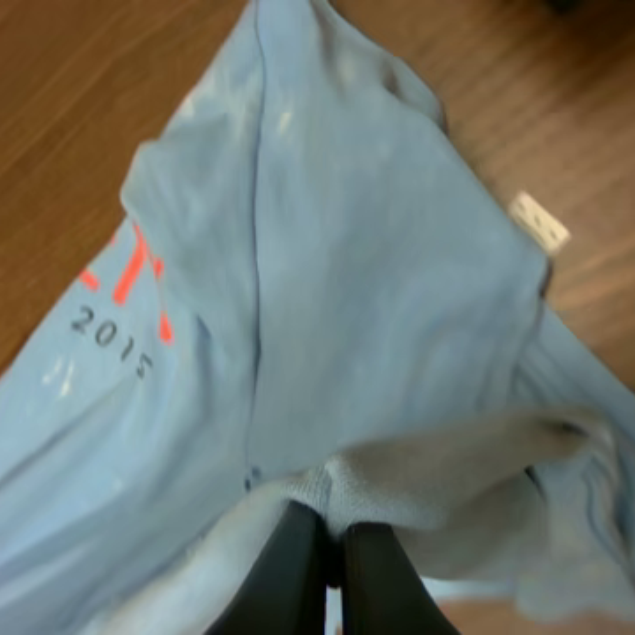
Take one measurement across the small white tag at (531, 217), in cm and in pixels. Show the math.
Actual span ≈ 2.7 cm
Opposite edges: (514, 201), (563, 246)
Span in the image = √((563 − 514)² + (246 − 201)²) = 67 px
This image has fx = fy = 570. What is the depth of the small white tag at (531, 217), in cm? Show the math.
Depth = focal length × actual span / span in the image = 570 × 2.7 / 67 = 23.0 cm
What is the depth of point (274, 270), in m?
0.25
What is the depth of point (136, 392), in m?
0.30
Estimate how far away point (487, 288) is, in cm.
21.7
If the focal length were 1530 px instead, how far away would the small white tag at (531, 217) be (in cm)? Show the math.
Depth = focal length × actual span / span in the image = 1530 × 2.7 / 67 = 61.7 cm
